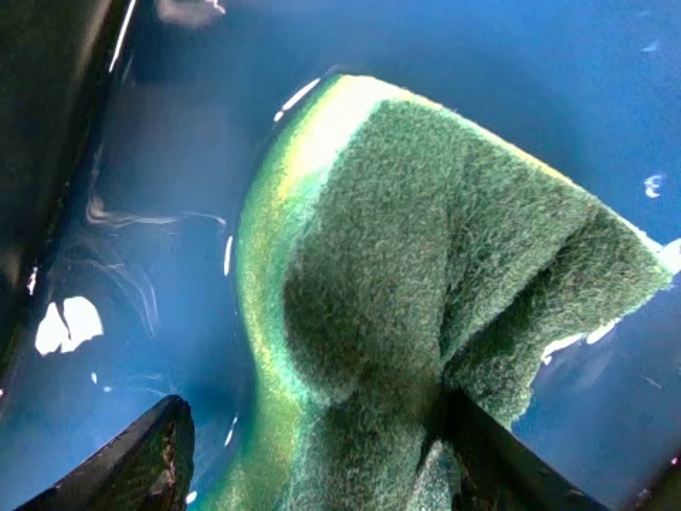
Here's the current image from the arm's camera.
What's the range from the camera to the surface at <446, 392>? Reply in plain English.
The surface at <446, 392> is at a depth of 8.8 centimetres.
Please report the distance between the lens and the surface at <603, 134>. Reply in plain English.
From the viewpoint of this photo, the surface at <603, 134> is 10.0 centimetres away.
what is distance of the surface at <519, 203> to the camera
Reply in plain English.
From the viewpoint of this photo, the surface at <519, 203> is 8.1 centimetres away.
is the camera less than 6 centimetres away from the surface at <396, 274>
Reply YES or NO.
NO
